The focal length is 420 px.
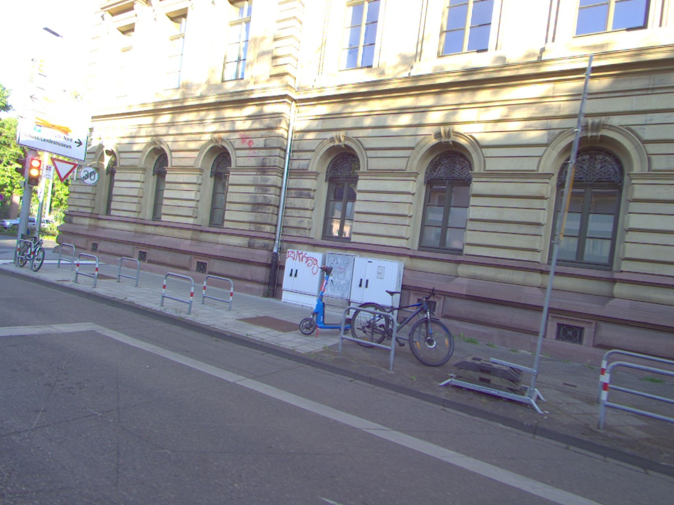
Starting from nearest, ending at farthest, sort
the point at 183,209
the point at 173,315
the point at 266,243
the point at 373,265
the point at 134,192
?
the point at 173,315 < the point at 373,265 < the point at 266,243 < the point at 183,209 < the point at 134,192

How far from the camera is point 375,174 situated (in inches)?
422

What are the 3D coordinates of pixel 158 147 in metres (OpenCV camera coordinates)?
(-6.35, -3.58, 15.01)

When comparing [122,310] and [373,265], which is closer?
[122,310]

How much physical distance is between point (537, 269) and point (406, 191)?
346 cm

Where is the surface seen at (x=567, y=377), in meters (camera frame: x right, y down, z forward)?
(3.69, 1.93, 6.57)

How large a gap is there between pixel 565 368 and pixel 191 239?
36.8 ft

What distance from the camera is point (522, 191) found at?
28.9 feet

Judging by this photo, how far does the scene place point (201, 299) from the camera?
10.2 metres

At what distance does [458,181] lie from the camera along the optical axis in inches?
400

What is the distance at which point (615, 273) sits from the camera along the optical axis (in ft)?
25.7

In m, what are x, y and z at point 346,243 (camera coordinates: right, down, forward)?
(0.27, -0.23, 11.36)

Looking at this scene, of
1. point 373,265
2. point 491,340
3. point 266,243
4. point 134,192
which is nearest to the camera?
point 491,340

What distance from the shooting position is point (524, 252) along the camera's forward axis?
873 cm

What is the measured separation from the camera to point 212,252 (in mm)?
12865

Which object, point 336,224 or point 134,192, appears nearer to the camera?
point 336,224

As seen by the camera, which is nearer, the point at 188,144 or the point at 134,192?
the point at 188,144

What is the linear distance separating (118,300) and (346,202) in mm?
6212

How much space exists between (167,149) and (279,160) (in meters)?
5.07

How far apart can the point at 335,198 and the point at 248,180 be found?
265cm

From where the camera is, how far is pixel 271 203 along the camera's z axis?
12016mm

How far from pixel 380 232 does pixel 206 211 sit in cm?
658

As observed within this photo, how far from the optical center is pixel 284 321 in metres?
8.53
